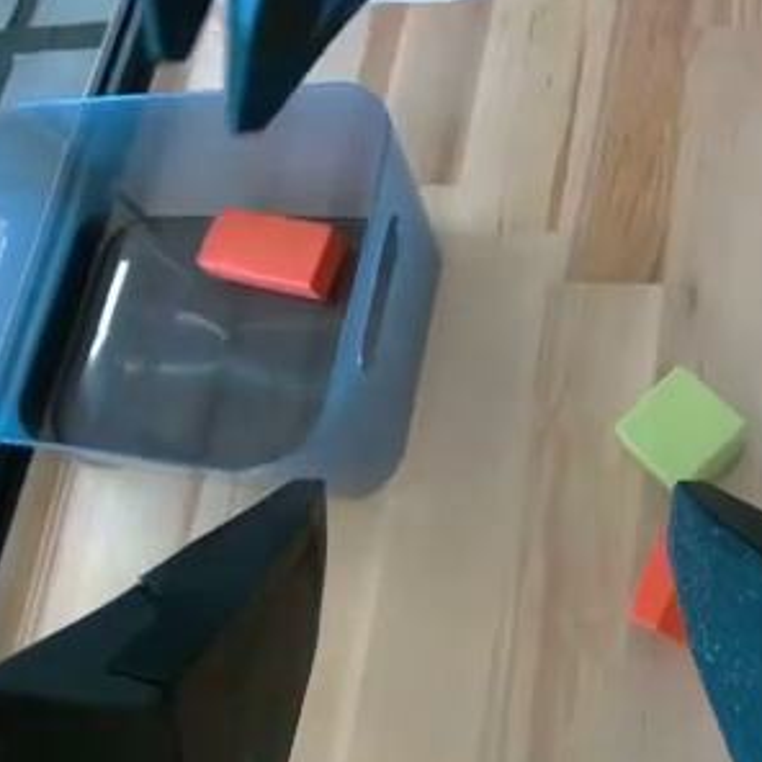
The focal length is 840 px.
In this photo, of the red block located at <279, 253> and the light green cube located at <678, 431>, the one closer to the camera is the light green cube.
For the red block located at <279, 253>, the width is 3.2 cm.
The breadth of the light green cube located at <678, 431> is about 3.5 cm.
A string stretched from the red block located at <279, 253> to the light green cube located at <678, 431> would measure 18.6 cm.
